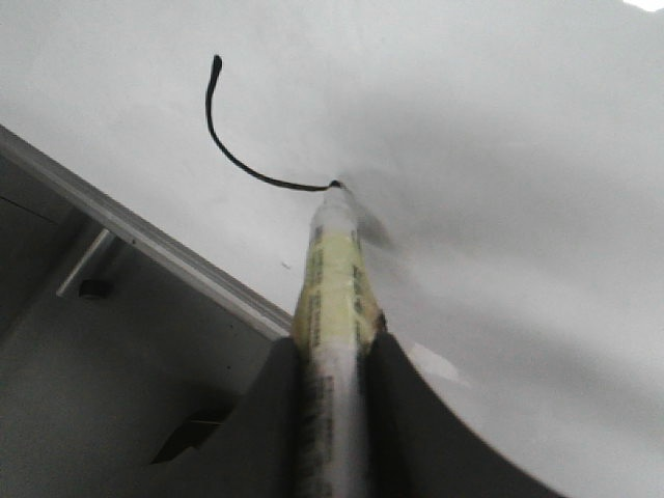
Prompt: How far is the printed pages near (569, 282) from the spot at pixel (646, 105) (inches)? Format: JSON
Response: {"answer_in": null}

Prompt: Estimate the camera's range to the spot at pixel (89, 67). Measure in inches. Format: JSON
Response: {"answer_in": 8.9}

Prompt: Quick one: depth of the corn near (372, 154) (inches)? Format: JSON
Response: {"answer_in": null}

